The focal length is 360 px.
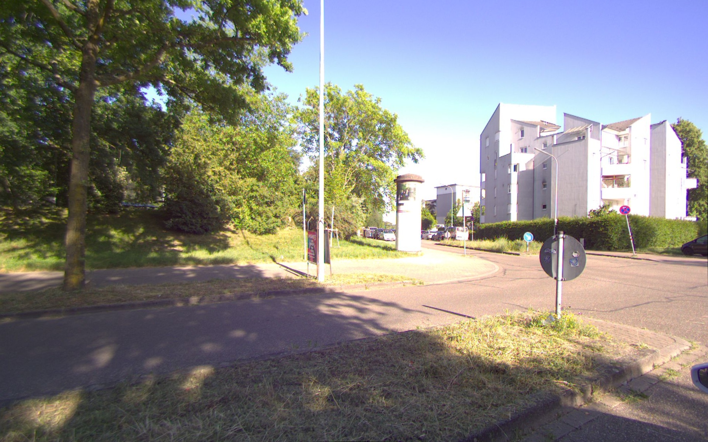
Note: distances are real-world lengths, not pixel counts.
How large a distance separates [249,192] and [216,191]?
7.03 feet

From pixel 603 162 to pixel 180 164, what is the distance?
4674cm

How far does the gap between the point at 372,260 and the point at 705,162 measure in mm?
77343

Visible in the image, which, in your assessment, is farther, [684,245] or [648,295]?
[684,245]

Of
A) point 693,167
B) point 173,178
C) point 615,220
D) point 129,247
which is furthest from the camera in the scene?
point 693,167

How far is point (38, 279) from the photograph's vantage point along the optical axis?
906cm

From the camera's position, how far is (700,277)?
11.6 m

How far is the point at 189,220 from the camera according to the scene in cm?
1824

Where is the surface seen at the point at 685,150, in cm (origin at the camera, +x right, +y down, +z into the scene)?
(5654, -1202, 6238)

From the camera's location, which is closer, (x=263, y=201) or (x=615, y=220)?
(x=263, y=201)

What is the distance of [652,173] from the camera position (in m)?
51.3

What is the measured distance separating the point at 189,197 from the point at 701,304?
19.3 metres

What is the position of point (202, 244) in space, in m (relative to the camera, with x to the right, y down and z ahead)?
(-7.18, 0.92, 16.85)

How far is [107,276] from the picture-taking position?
32.3 ft

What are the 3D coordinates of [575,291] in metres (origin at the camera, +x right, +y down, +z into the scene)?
(5.44, 1.61, 9.02)

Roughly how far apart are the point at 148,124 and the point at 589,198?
152ft

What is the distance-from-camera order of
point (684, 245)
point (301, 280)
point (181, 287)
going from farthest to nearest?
point (684, 245), point (301, 280), point (181, 287)

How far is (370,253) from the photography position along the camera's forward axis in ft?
56.1

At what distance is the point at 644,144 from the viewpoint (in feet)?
157

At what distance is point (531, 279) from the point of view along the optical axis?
11272 millimetres

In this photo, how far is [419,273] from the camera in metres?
12.1

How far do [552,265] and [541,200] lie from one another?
5096 cm

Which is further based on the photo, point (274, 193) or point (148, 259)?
point (274, 193)
